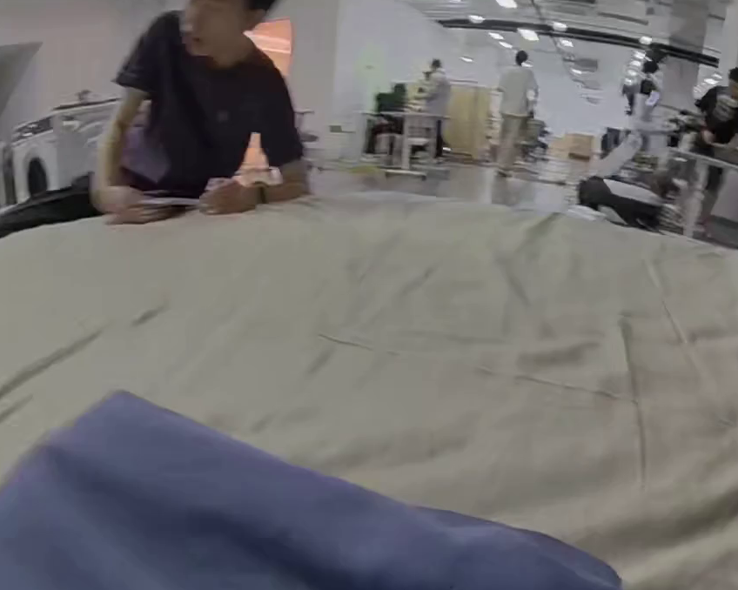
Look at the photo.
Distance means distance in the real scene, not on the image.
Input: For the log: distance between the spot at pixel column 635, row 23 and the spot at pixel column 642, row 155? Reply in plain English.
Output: About 374 centimetres, straight-line.
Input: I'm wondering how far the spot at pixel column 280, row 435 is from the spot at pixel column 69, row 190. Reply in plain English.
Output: Best guess: 112 centimetres.
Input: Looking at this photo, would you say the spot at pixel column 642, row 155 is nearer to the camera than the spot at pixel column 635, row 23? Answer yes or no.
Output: yes
